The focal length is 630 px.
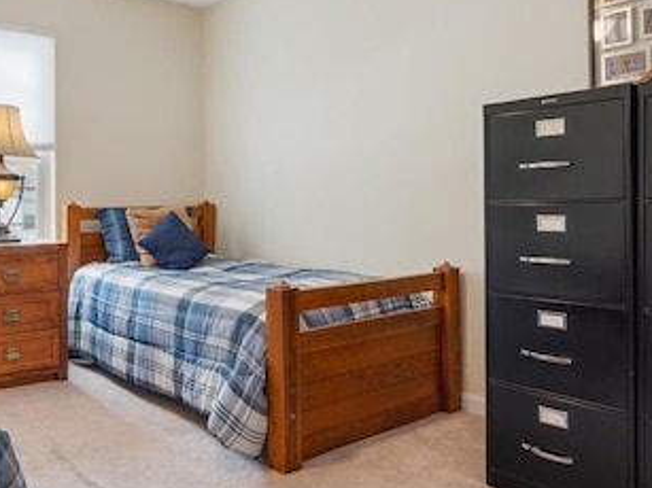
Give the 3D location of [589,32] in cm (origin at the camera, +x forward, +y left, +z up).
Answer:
(268, -104, 86)

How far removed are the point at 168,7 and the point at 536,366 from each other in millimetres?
3511

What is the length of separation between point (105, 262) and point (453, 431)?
2320 mm

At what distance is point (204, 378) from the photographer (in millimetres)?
2666

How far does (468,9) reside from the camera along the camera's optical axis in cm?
305

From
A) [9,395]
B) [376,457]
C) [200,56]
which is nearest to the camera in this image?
[376,457]

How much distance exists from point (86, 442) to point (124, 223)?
5.74ft

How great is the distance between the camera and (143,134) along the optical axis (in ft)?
14.0

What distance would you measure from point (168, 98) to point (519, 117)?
289cm

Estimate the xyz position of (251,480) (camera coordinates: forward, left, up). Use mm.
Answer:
(2286, 278, -837)

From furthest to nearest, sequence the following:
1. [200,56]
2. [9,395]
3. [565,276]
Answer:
1. [200,56]
2. [9,395]
3. [565,276]

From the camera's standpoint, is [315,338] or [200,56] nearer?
[315,338]

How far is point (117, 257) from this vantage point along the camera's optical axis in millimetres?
3867

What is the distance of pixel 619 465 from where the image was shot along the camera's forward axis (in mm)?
2069

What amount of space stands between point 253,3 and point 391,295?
2.44 metres

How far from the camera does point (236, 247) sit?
175 inches

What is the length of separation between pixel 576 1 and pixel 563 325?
55.0 inches

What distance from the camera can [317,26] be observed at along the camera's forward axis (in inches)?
148

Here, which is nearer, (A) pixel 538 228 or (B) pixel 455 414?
(A) pixel 538 228

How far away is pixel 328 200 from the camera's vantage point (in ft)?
12.3

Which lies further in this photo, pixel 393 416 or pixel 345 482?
pixel 393 416

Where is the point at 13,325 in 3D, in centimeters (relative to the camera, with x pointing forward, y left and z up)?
(315, 165, -43)

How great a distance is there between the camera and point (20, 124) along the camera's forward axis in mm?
3305
